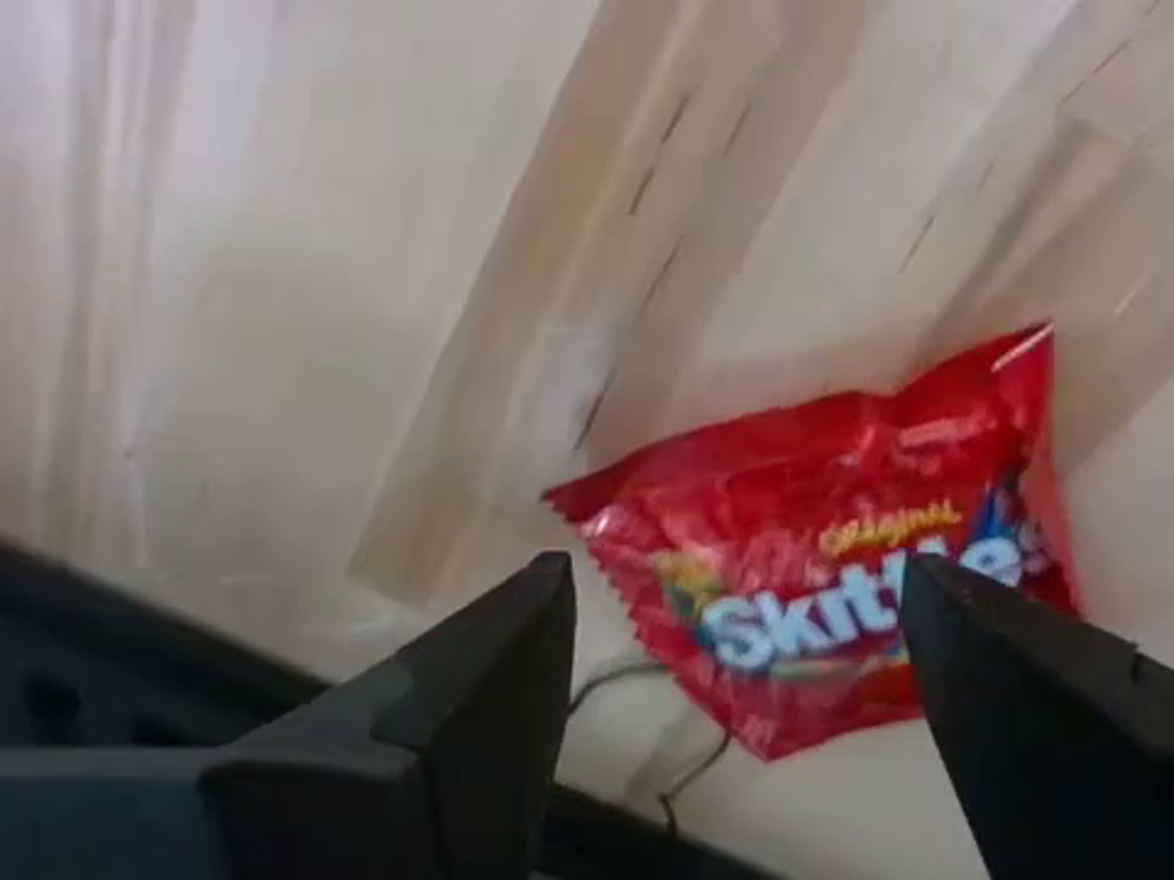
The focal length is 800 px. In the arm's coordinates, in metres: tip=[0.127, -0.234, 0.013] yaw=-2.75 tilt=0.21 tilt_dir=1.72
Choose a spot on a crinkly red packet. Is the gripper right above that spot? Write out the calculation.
Crinkly red packet: at (845, 575)
Going straight down, the gripper lands at: (740, 523)
Gap right in the picture ≈ 0.017 m
Gap up in the picture ≈ -0.008 m
Picture right, in the arm's axes = (cos(yaw), sin(yaw)) = (cos(-2.75), sin(-2.75)) = (-0.924, -0.382)
Picture up, in the arm's axes = (-sin(yaw), cos(yaw)) = (0.382, -0.924)
Move = gap right × picture right + gap up × picture up = 0.017 × (-0.924, -0.382) + (-0.008) × (0.382, -0.924) = (-0.019, 0.001) m
New position = tip + move = (0.127, -0.234) + (-0.019, 0.001) = (0.108, -0.233) m
Distance to move = √((-0.019)² + 0.001²) = 0.019 m
Lined up (within 0.02 m)? 0.019 < 0.02, so yes
